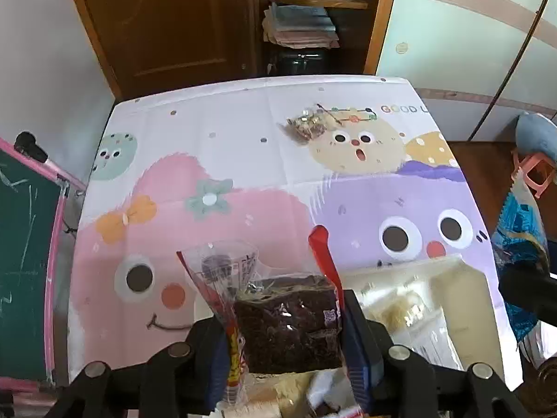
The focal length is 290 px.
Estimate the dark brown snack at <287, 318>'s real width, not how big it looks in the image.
about 3.8cm
